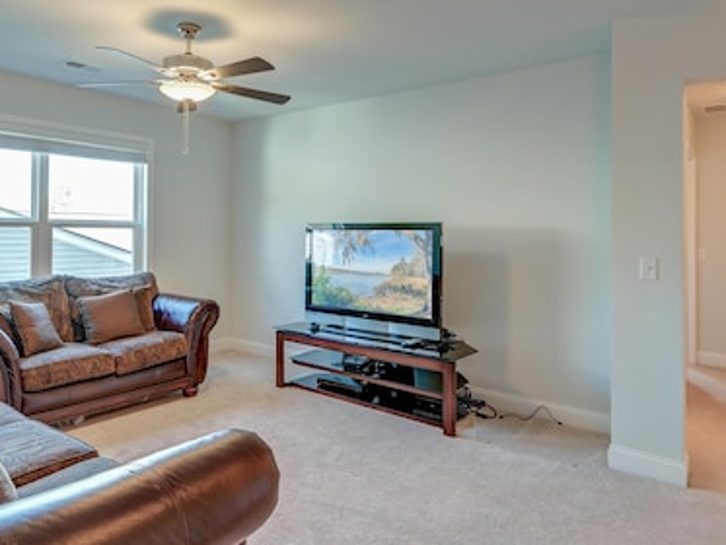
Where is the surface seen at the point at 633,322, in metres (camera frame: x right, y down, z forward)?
(1.42, 0.25, 3.06)

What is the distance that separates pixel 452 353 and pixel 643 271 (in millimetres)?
1195

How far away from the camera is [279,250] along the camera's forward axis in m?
5.27

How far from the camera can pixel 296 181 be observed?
5.09m

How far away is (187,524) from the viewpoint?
1156mm

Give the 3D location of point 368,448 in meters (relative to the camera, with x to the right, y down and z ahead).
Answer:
(0.02, 1.01, 3.25)

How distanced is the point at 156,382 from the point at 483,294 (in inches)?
96.3

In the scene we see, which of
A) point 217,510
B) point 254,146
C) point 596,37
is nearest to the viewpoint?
point 217,510

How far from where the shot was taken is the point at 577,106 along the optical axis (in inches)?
144

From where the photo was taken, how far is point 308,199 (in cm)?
503

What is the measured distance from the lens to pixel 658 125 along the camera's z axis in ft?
9.56

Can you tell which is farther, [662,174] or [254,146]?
[254,146]

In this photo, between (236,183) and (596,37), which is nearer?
(596,37)

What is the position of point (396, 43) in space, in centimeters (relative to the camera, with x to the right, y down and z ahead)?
(19, -142, 327)

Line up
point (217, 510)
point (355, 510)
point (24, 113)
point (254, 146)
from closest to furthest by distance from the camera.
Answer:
point (217, 510) → point (355, 510) → point (24, 113) → point (254, 146)

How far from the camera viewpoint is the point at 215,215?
216 inches

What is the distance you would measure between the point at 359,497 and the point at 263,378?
6.87ft

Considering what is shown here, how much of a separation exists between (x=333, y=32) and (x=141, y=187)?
2.68 metres

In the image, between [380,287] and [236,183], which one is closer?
[380,287]

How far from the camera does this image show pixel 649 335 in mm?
3022

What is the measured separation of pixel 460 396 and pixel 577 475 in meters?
1.06

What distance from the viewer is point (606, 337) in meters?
3.67

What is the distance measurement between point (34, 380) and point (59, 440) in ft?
4.47
